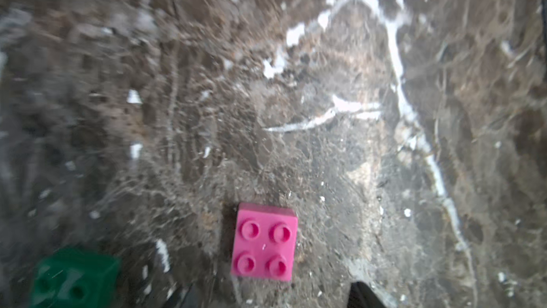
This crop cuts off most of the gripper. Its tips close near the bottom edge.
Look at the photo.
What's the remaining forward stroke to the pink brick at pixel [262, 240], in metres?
Measured along the approach axis, the fingertips are short of the pink brick at pixel [262, 240] by 0.039 metres.
